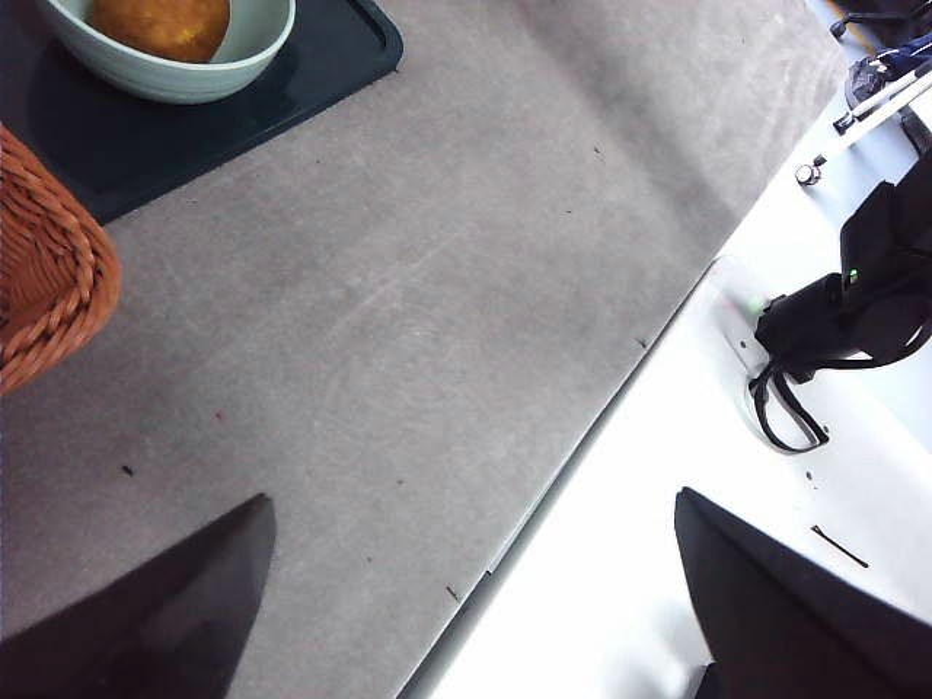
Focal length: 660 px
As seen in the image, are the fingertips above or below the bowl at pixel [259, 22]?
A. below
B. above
A

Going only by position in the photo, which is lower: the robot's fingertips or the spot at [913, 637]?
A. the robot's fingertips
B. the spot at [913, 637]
B

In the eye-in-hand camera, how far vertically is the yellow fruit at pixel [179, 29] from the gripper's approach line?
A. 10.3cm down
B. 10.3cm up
B

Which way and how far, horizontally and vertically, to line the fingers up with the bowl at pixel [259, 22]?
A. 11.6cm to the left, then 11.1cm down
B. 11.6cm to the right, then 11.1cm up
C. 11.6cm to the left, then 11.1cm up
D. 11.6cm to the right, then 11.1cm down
C

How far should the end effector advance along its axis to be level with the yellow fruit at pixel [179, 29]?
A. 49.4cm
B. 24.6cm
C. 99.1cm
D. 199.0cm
B

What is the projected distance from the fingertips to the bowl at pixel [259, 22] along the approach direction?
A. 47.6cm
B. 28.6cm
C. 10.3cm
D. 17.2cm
B

